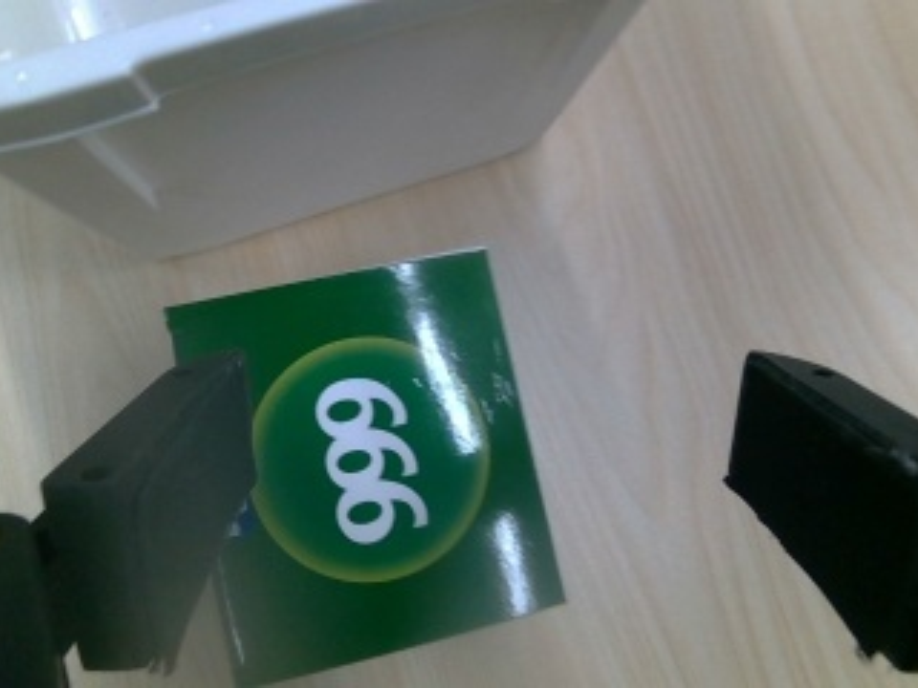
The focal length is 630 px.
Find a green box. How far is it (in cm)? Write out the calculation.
Location: (391, 474)
Edge pixels: (329, 279), (401, 645)
Size in the image = sqrt((401 - 329)^2 + (645 - 279)^2) = 373 px
Real size ≈ 8.4 cm
Distance from the camera = focal length * real size / size in the image = 630 * 8.4 / 373 = 14.2 cm
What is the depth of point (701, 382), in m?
0.232
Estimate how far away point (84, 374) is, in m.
0.207
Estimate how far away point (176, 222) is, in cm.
17.2
